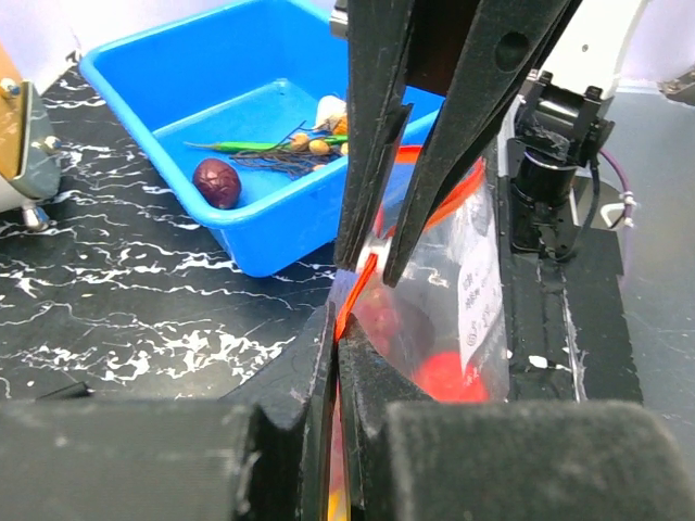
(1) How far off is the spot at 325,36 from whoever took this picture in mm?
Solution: 626 millimetres
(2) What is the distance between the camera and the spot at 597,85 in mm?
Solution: 429 millimetres
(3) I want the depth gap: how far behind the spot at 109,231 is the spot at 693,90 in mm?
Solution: 131 millimetres
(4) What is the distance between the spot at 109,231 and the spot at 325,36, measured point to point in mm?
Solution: 374 millimetres
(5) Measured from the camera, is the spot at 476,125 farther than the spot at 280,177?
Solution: Nope
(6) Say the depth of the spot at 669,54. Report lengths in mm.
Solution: 686 millimetres
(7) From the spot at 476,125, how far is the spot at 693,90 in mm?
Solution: 753 millimetres
